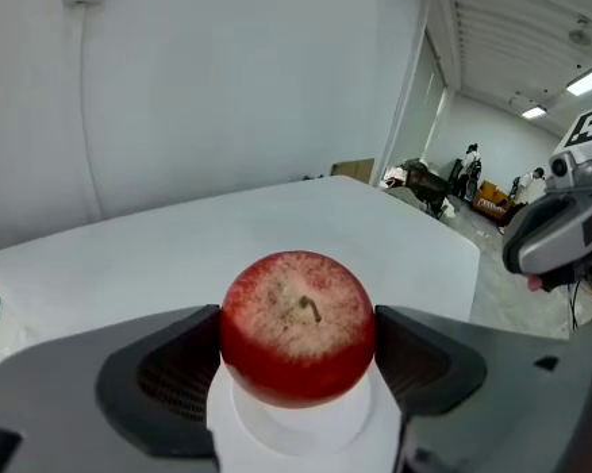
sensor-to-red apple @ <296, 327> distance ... 70 millimetres
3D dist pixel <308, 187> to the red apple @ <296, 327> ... 611 millimetres
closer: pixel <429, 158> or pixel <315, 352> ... pixel <315, 352>
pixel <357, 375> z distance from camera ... 72 millimetres
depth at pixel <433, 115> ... 3435 millimetres
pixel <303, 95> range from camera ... 659 millimetres
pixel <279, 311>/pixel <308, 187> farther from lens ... pixel <308, 187>
